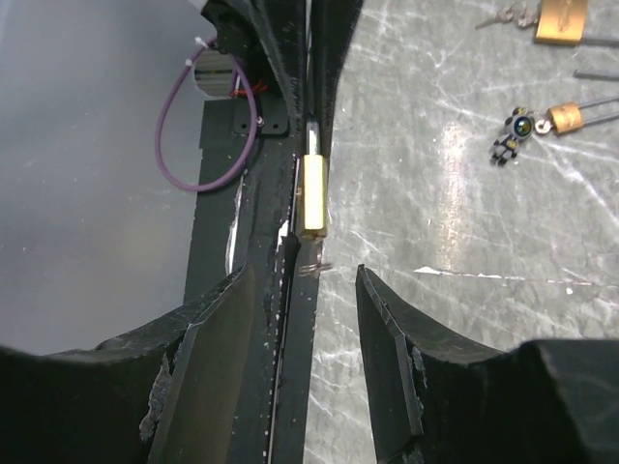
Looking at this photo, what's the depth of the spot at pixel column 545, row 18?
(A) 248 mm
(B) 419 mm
(B)
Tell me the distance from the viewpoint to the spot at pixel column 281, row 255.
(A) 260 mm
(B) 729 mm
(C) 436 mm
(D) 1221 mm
(C)
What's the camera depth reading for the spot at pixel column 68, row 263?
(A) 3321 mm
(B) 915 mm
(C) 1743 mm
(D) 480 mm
(D)
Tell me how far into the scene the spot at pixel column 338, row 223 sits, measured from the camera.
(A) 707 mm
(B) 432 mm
(B)
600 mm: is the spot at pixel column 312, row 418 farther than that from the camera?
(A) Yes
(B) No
(B)
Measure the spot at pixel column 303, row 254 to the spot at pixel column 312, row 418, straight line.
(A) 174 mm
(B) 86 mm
(A)
